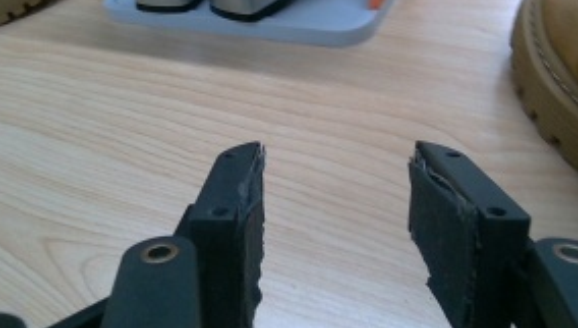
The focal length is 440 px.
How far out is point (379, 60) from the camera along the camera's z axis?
275mm

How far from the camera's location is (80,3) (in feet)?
1.353

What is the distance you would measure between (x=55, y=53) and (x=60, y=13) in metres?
0.079

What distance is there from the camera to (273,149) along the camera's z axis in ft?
0.772

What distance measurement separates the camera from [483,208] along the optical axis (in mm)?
72

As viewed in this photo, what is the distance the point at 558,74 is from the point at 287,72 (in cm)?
15.2

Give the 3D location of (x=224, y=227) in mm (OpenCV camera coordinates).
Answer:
(-10, 10, 72)

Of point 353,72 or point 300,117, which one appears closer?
point 300,117

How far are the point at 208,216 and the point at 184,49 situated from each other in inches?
10.72

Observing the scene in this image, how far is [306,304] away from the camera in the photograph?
0.568 ft

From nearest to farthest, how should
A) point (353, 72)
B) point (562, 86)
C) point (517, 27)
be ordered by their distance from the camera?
point (562, 86) → point (517, 27) → point (353, 72)

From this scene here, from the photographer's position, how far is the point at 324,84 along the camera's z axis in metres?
0.267

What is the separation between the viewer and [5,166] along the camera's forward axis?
0.263m

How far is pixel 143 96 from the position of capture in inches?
11.39

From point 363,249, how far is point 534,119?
0.113m

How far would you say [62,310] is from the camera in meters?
0.189

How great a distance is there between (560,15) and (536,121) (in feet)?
0.170

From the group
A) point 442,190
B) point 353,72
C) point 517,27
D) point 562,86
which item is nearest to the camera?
point 442,190

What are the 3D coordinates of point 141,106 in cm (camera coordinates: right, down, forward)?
(-9.3, -3.6, 28.3)

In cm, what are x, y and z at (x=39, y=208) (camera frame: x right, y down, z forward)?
(-13.0, 2.3, 23.4)

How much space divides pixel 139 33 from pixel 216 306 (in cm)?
32.1

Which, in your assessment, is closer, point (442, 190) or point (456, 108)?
point (442, 190)

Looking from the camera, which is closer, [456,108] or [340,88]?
[456,108]
